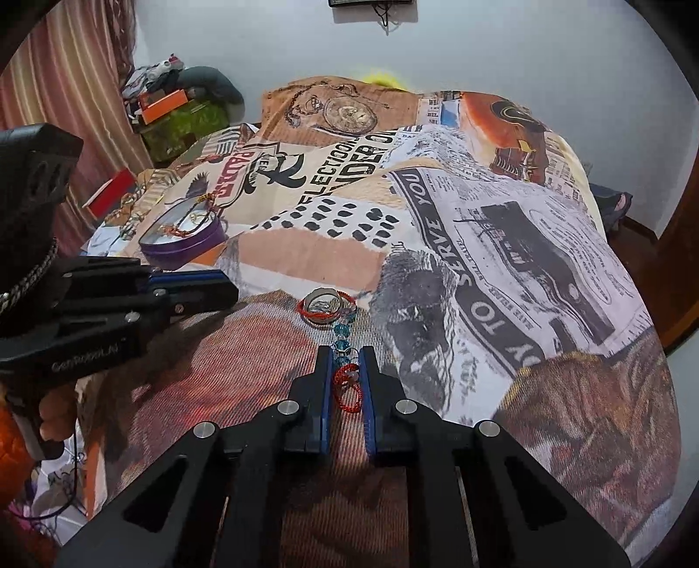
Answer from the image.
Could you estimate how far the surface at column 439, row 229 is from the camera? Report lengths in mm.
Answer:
Its depth is about 202 millimeters.
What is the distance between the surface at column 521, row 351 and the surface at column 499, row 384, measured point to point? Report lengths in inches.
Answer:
I'd say 1.1 inches.
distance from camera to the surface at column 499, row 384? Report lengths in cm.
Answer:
It's 10.5 centimeters away.
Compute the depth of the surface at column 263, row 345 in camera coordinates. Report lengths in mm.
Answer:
I'd say 136 millimeters.
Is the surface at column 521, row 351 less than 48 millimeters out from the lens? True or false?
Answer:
False.
